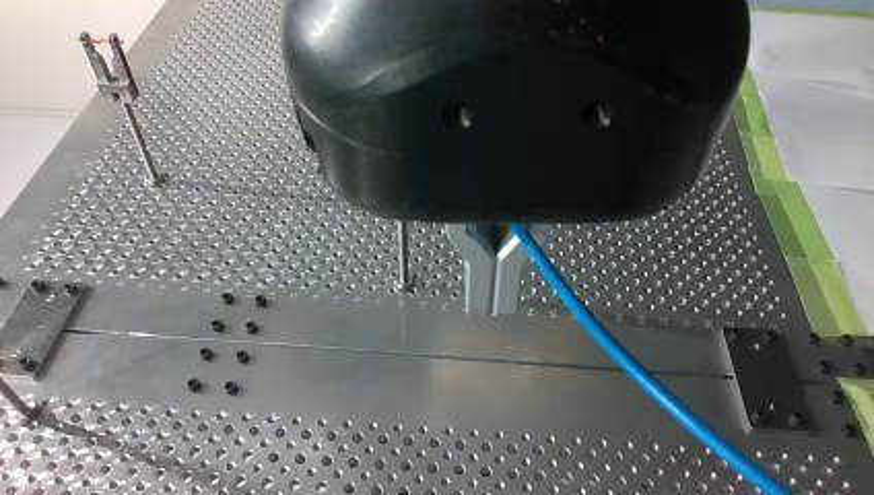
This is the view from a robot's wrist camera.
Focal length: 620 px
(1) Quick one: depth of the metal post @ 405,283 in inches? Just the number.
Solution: 23.2
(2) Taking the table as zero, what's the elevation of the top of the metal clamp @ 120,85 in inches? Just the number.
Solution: 5.9
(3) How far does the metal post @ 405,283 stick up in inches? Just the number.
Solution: 2.1
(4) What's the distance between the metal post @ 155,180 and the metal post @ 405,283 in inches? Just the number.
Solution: 12.0
